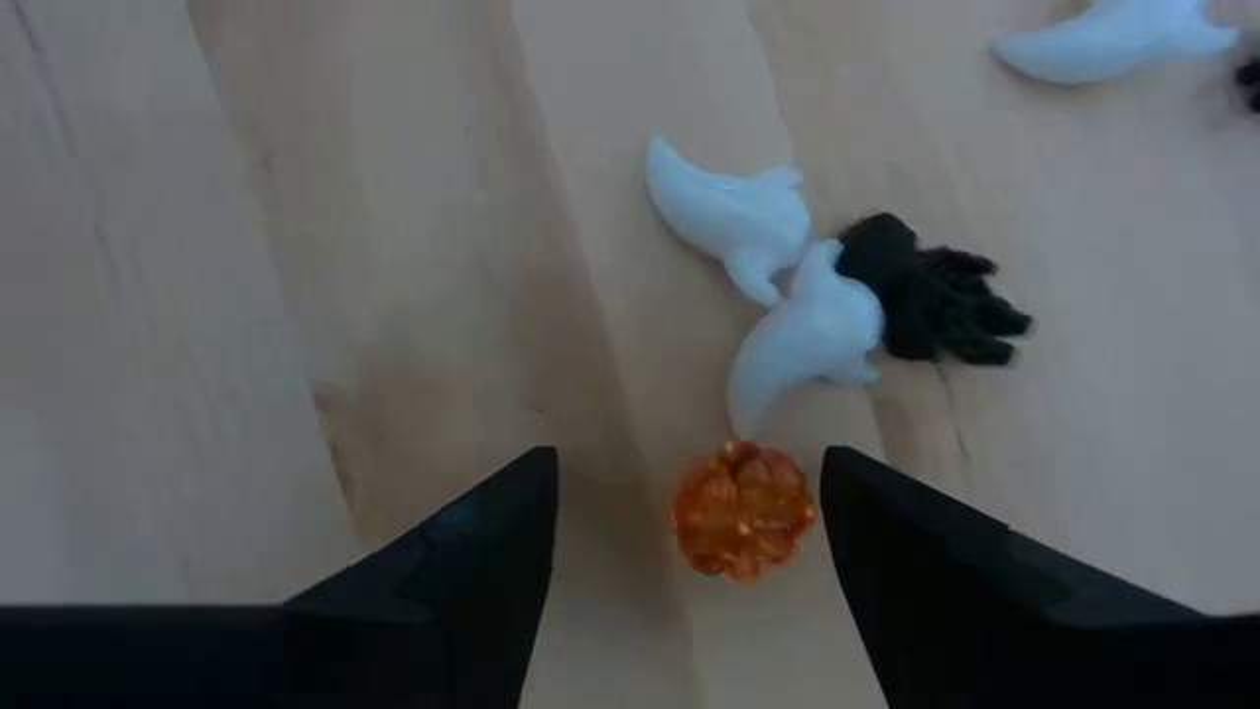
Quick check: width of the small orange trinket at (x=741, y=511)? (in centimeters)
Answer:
2.3 cm.
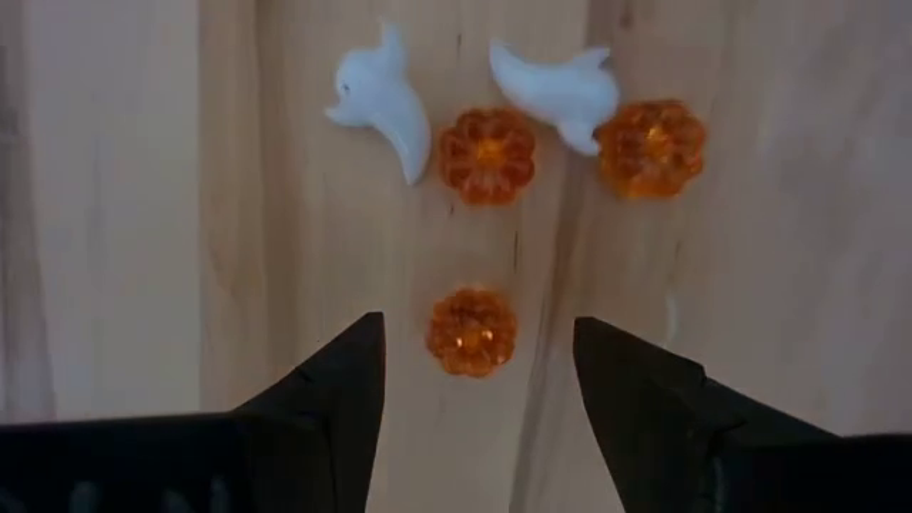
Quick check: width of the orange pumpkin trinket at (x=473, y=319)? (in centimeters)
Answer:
2.3 cm.
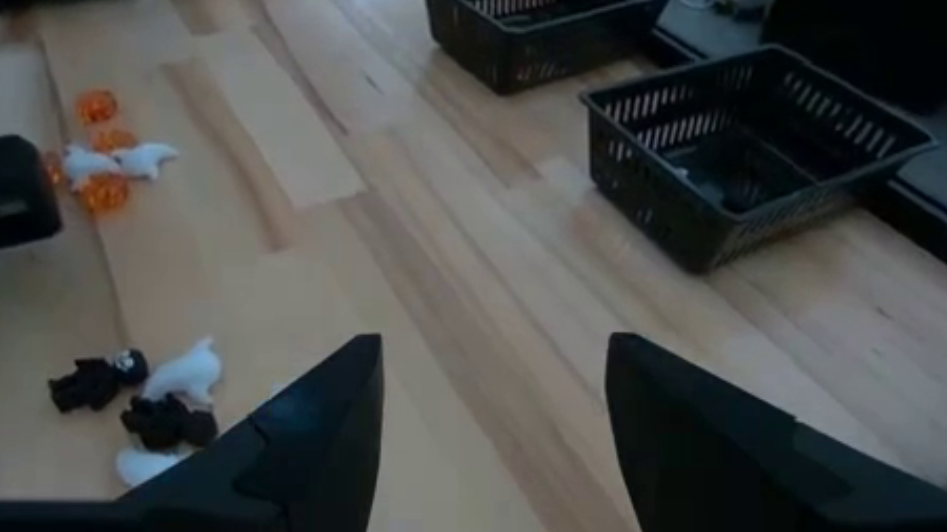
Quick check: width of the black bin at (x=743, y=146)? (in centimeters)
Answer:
16.4 cm.
